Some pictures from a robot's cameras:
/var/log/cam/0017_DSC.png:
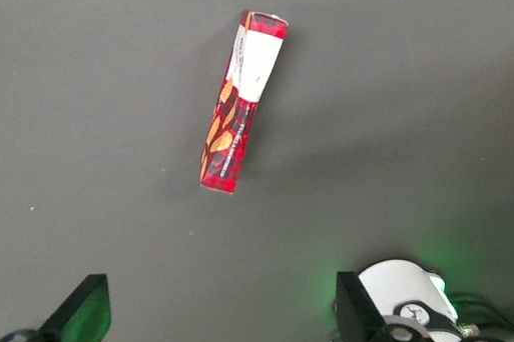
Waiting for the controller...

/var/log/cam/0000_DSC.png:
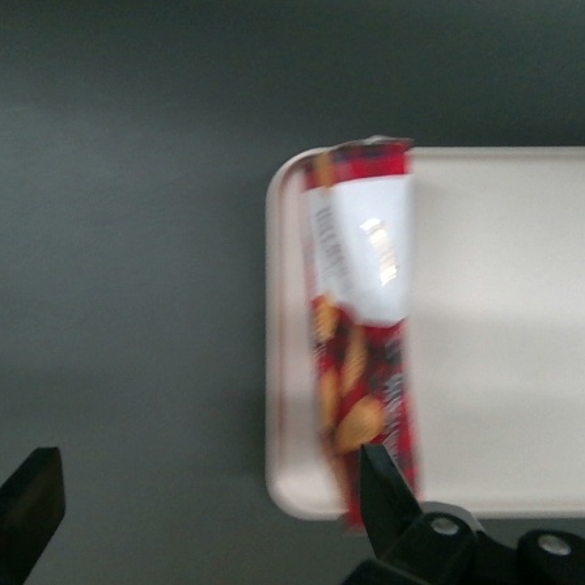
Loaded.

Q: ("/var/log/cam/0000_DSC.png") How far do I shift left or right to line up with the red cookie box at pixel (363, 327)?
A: The horizontal offset in the image from the tool tip to the red cookie box at pixel (363, 327) is 77 millimetres to the right.
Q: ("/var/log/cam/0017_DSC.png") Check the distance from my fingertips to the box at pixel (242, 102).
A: The distance separating the box at pixel (242, 102) from the fingertips is 286 millimetres.
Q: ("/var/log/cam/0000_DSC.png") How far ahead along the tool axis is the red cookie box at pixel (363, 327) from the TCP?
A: The along-axis distance from the fingertips to the red cookie box at pixel (363, 327) works out to 114 millimetres.
